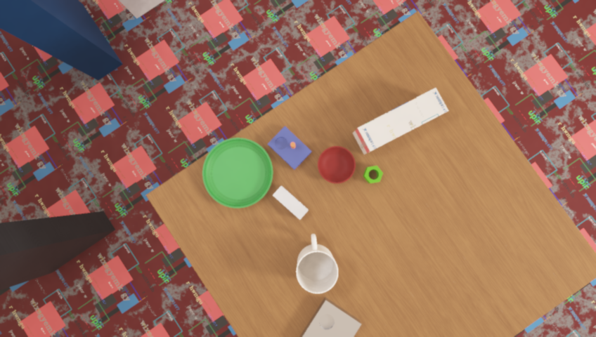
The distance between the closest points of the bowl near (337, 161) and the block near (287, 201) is 7.9 centimetres.
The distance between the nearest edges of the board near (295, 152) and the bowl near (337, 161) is 2.3 centimetres.
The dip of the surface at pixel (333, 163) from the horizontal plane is 0 deg.
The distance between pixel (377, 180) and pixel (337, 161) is 10.2 centimetres.
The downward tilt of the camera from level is 87 deg.
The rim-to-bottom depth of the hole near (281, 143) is 0.6 centimetres.
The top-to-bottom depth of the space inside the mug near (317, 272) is 9.0 centimetres.
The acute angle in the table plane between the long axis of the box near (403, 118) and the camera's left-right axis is 27 deg.
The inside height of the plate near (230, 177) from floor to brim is 1.5 centimetres.
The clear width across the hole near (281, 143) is 3.0 centimetres.
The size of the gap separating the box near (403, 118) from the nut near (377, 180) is 3.2 centimetres.
